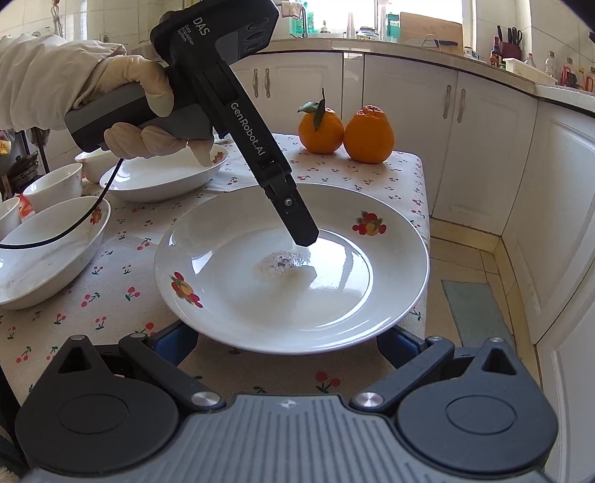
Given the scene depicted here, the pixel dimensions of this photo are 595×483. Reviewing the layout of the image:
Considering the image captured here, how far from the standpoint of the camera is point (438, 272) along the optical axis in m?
0.989

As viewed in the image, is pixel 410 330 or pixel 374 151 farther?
pixel 374 151

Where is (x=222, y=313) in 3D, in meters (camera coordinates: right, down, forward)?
(-0.036, 0.031, 0.145)

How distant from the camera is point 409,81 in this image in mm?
840

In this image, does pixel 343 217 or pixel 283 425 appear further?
pixel 343 217

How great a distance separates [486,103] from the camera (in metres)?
0.741

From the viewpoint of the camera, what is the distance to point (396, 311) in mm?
119

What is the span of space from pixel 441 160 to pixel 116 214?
1135 millimetres

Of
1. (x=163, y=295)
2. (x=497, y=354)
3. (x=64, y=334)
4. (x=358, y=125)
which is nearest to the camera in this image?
(x=497, y=354)

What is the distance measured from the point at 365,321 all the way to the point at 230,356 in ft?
0.248

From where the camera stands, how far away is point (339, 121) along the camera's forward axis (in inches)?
15.86

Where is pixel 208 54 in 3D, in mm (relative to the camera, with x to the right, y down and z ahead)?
(-42, -105, 112)

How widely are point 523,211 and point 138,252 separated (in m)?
1.243

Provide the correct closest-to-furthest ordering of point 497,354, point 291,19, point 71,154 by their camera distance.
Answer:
point 497,354, point 291,19, point 71,154

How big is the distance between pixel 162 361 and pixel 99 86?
0.605 feet

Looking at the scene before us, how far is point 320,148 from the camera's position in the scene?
416 mm

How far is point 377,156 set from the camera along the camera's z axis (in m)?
0.384

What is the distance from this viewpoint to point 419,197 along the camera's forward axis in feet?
1.027

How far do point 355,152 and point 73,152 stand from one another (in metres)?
1.829

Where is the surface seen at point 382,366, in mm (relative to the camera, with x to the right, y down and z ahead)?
(51, 61, 138)

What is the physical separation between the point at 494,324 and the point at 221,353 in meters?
1.002

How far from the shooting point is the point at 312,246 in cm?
19.4

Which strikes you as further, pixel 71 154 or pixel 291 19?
pixel 71 154
